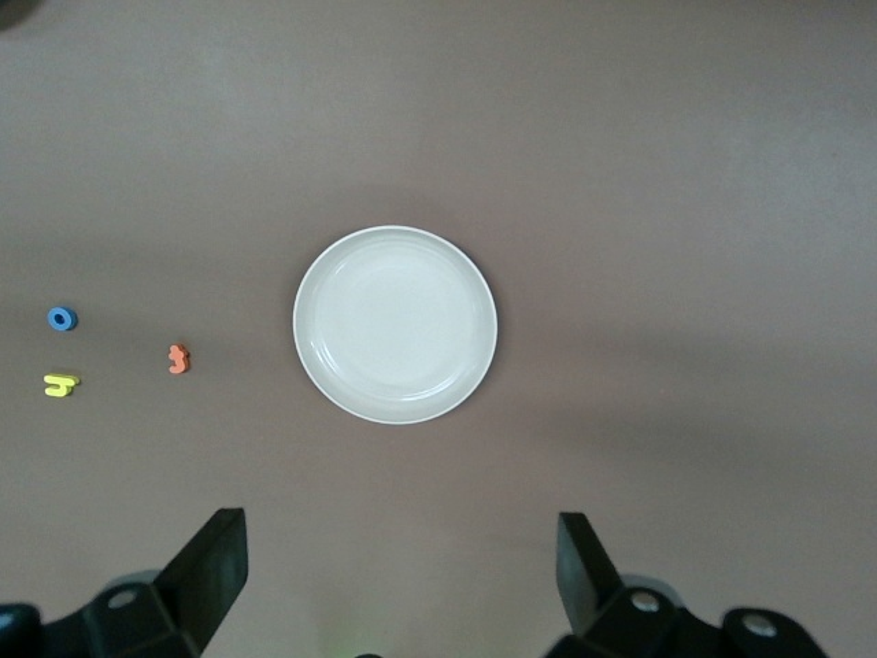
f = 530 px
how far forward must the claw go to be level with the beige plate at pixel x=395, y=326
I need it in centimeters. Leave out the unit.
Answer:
37.7
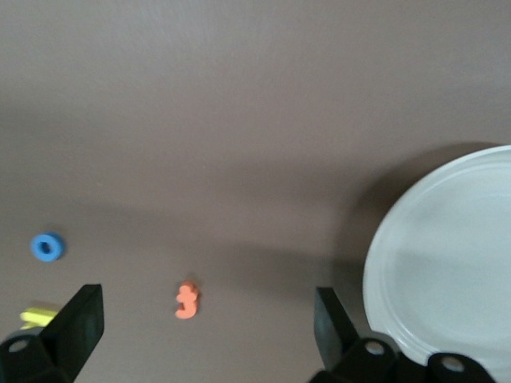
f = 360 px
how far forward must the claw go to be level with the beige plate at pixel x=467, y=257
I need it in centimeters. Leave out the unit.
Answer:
10.3
